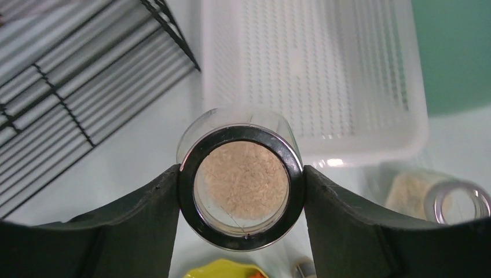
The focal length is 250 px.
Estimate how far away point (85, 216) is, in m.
0.077
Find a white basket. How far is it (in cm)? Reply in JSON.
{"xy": [314, 59], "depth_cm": 41.4}
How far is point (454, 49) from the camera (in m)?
0.411
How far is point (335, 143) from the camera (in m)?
0.394
